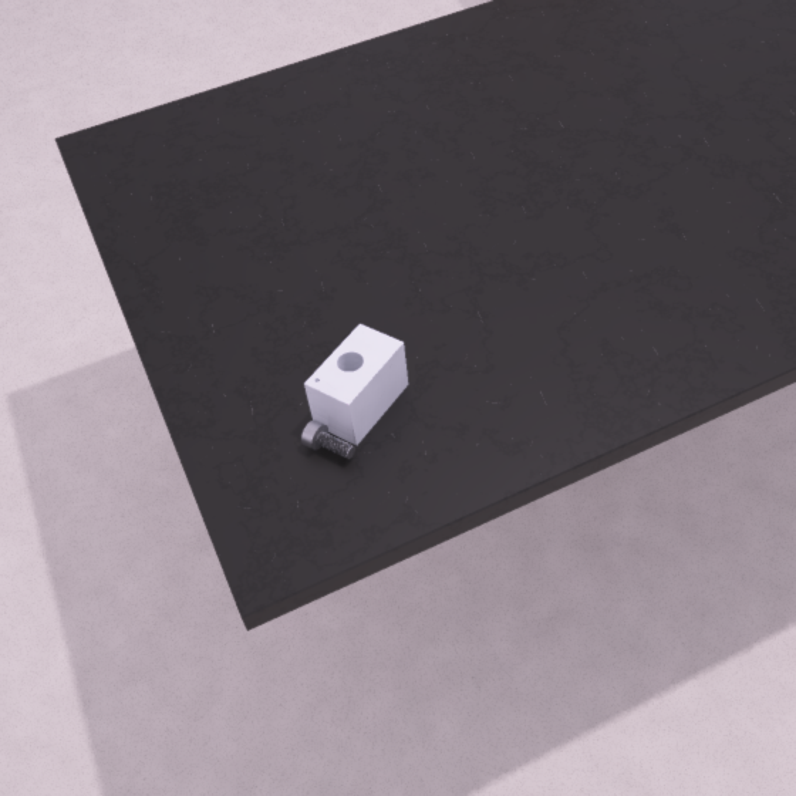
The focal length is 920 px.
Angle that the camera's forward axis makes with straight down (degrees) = 41
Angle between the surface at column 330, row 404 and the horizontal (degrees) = 89
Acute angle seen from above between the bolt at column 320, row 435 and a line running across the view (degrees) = 34
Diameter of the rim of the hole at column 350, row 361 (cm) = 3.0
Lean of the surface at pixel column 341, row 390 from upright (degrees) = 90
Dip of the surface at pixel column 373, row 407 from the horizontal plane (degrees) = 90
